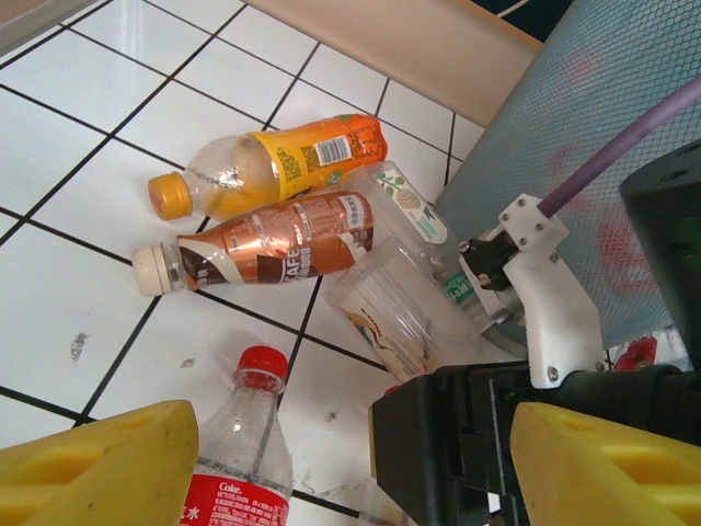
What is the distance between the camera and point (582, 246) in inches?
11.5 inches

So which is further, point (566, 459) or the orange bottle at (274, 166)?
the orange bottle at (274, 166)

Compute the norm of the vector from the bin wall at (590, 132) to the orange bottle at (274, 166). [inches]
8.2 inches

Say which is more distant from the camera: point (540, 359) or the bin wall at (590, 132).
the bin wall at (590, 132)

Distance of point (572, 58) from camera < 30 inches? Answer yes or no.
yes

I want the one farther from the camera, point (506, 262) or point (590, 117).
point (590, 117)

